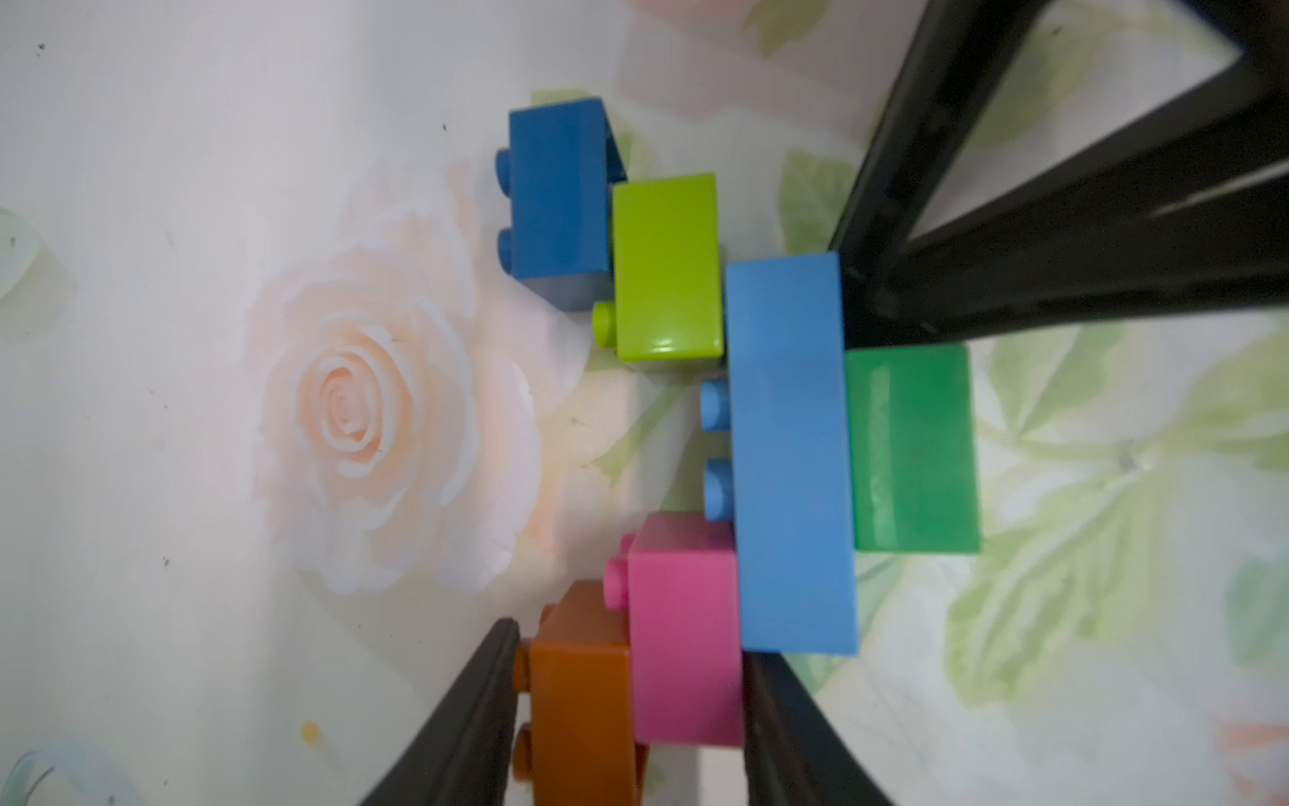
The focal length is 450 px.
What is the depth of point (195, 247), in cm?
15.0
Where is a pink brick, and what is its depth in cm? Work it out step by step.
Position in the image: (673, 572)
Edge pixels: (629, 633), (739, 627)
Span in the image = sqrt((739 - 629)**2 + (633 - 627)**2) = 110 px
Actual span ~ 2.0 cm
Distance from the camera = focal length * actual span / span in the image = 450 * 2.0 / 110 = 8.2 cm
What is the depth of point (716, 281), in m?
0.084
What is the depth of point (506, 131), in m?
0.128
